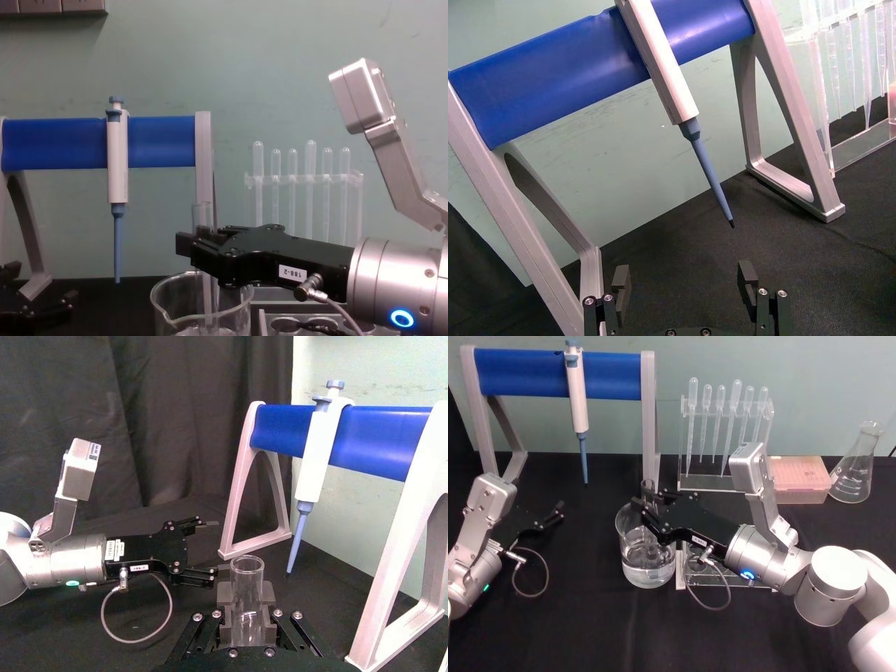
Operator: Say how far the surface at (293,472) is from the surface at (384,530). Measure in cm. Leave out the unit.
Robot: 32.2
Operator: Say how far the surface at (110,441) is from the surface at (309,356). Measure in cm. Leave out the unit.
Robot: 60.6
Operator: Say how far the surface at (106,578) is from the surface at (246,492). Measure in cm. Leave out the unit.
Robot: 68.9
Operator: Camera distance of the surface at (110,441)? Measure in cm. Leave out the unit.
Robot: 68.1
